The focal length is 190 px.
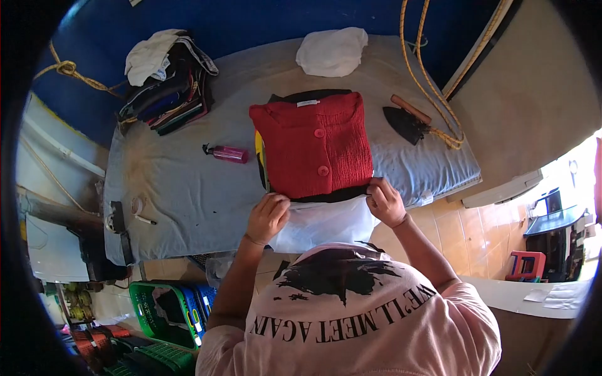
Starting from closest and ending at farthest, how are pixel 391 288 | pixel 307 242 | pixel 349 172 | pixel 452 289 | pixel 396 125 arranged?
pixel 391 288
pixel 452 289
pixel 349 172
pixel 307 242
pixel 396 125

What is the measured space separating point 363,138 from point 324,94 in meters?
0.203

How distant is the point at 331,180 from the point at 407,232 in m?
0.212

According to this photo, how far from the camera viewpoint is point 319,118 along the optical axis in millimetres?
426

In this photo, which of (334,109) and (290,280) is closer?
(290,280)

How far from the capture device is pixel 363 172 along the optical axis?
1.294 ft

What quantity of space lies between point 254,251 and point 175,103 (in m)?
0.624

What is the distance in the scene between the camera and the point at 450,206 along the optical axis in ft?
4.356

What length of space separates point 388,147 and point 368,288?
566mm

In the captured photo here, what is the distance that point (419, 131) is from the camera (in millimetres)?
652

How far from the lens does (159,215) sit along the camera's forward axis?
588mm

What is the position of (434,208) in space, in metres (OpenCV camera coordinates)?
(0.999, 0.233, 1.344)

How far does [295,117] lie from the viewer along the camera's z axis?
1.415ft

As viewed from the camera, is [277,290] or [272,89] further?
[272,89]

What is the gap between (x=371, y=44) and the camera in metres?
0.854

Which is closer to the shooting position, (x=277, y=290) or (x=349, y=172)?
(x=277, y=290)

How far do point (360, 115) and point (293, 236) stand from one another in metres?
0.378

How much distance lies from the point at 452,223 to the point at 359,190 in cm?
143.8

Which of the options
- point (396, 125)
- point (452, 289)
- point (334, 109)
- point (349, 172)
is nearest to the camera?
point (452, 289)

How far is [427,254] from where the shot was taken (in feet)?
1.138

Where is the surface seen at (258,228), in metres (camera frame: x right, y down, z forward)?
(-0.112, 0.100, 0.381)

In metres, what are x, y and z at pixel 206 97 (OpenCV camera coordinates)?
(-0.478, -0.368, 0.716)

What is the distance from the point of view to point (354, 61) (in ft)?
2.479
